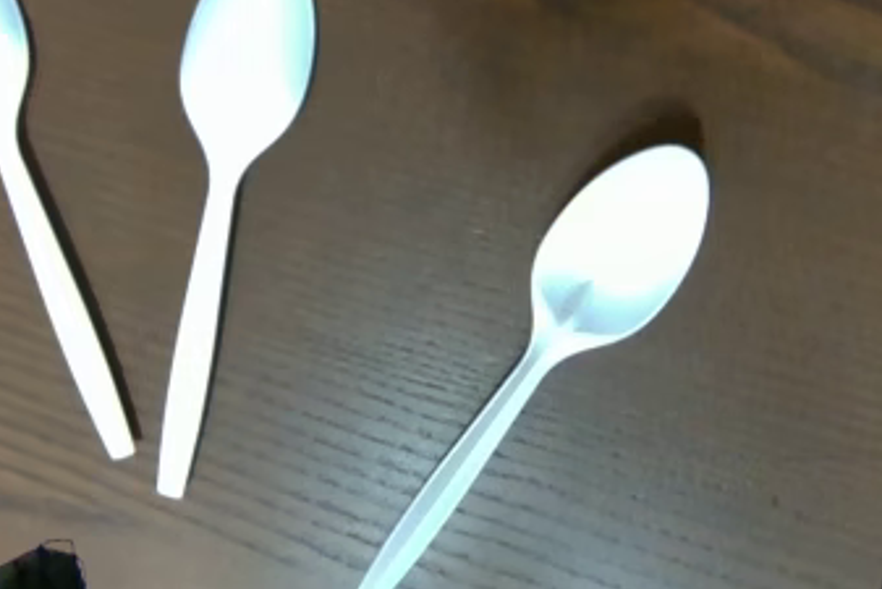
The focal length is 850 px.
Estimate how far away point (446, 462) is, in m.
0.255
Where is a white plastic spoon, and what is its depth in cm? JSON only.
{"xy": [621, 242], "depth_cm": 22.8}
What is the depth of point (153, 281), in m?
0.256
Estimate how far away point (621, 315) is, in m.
0.233
